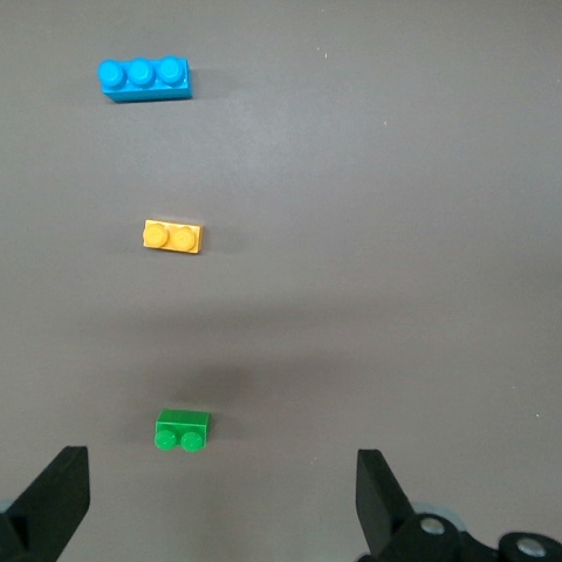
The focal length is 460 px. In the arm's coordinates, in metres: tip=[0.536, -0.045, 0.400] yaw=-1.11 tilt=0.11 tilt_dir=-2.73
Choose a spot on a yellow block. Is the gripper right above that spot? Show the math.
Yellow block: pixel (163, 234)
Going straight down, the gripper lands at: (247, 272)
Gap right in the picture ≈ -0.094 m
Gap up in the picture ≈ 0.052 m
Picture right, in the arm's axes = (cos(yaw), sin(yaw)) = (cos(-1.11), sin(-1.11)) = (0.445, -0.896)
Picture up, in the arm's axes = (-sin(yaw), cos(yaw)) = (0.896, 0.445)
Move = gap right · picture right + gap up · picture up = -0.094 · (0.445, -0.896) + 0.052 · (0.896, 0.445) = (0.005, 0.107) m
Target = tip + move = (0.536, -0.045) + (0.005, 0.107) = (0.541, 0.062) m
Length of the move = √(0.005² + 0.107²) = 0.107 m
Lined up (within 0.02 m)? 0.107 ≥ 0.02, so no
